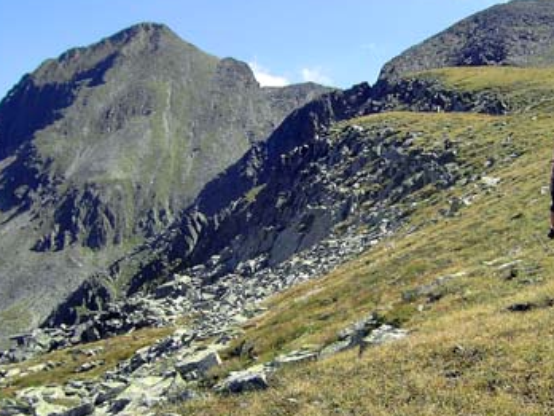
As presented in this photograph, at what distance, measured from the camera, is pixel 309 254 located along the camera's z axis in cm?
5901

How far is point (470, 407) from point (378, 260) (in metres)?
25.8

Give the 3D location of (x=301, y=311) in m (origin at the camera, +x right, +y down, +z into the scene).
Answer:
(1.26, 5.27, 32.07)

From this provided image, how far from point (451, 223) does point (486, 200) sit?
4.12 meters

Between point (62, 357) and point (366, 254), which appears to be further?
point (62, 357)

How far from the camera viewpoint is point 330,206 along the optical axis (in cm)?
6994

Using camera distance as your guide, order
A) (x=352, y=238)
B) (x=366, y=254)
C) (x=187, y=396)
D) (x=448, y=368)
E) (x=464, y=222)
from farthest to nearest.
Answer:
(x=352, y=238) > (x=366, y=254) > (x=464, y=222) > (x=187, y=396) > (x=448, y=368)

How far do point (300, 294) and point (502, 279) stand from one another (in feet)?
65.8

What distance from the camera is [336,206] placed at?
68313mm

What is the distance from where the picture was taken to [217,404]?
16.5 m

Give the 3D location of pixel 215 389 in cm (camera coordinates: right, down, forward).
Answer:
(-178, 529, 1837)

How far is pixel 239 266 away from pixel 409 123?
2793cm

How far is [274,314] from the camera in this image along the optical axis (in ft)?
115

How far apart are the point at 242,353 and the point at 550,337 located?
628 inches

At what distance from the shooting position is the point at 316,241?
65.7m

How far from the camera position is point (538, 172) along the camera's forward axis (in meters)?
41.6

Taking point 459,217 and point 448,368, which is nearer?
point 448,368

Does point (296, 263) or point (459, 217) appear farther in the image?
point (296, 263)

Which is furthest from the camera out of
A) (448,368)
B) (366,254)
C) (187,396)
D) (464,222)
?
(366,254)

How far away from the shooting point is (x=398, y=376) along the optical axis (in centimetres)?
1462

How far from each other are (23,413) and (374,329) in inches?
754

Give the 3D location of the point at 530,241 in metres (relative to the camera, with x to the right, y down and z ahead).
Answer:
(10.62, 1.41, 26.38)

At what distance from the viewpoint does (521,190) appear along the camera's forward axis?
38.3m
